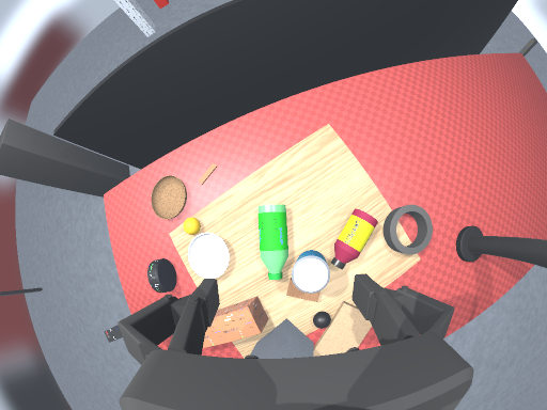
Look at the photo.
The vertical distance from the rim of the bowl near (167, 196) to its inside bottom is 2.4 cm.
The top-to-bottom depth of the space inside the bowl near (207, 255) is 2.8 cm.
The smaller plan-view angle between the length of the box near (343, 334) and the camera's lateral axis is 63°.
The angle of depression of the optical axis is 78°.
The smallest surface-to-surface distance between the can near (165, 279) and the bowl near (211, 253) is 6.6 cm.
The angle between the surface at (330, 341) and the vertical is 90°.
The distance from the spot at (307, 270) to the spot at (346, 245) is 10.8 cm.
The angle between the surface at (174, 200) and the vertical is 90°.
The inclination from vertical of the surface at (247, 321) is 89°.
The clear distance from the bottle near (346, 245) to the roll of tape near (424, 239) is 2.4 cm.
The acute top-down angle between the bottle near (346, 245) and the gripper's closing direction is 57°.
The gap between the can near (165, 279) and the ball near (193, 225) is 9.2 cm.
